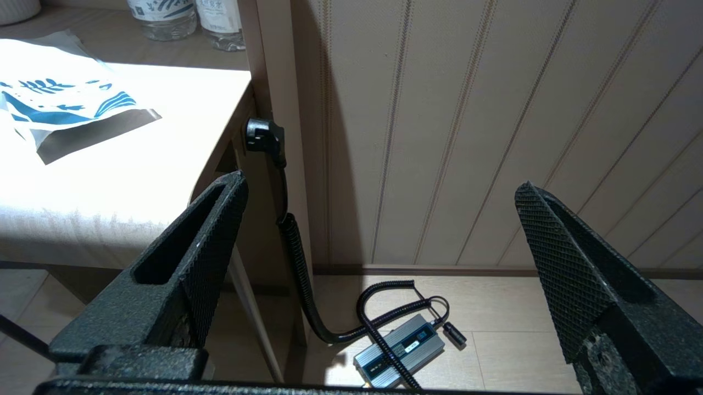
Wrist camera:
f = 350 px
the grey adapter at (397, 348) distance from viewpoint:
992 millimeters
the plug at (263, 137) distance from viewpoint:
386 millimeters
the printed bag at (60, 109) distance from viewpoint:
295 millimeters
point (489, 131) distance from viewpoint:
730 millimeters
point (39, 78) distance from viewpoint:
326 millimeters
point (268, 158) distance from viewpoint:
439 millimeters
